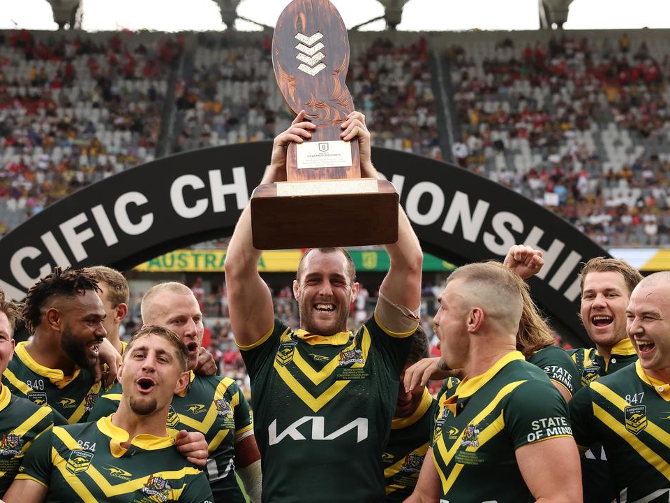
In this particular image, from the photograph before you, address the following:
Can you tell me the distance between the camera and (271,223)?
3.33 meters

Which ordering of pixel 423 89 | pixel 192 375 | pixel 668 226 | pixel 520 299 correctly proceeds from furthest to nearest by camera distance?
pixel 423 89 → pixel 668 226 → pixel 192 375 → pixel 520 299

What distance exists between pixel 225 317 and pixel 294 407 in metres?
16.7

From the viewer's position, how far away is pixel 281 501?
383cm

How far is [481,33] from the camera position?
31.1 meters

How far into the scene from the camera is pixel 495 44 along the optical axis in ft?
100

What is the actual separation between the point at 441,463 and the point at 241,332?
1098mm

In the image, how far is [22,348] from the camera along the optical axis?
473cm

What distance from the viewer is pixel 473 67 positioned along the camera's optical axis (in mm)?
29919

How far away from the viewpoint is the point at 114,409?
4.27m

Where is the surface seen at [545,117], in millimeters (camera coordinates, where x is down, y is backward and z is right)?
(-3899, -27529, 6138)

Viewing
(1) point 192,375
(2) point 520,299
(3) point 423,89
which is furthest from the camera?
(3) point 423,89

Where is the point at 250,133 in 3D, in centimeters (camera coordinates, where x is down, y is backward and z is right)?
(-330, -2640, -238)

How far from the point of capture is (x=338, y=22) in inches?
148

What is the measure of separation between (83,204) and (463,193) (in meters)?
2.36

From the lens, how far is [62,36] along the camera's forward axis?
30120mm

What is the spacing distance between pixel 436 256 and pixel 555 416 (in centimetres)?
310

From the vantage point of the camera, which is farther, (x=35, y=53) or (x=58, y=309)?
(x=35, y=53)

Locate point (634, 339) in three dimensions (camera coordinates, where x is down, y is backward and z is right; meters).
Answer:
(0.36, -3.85, 1.22)

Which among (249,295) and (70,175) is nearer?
(249,295)

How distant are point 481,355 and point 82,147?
23889 millimetres

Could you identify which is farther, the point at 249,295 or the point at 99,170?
the point at 99,170

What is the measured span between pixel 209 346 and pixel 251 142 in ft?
43.1
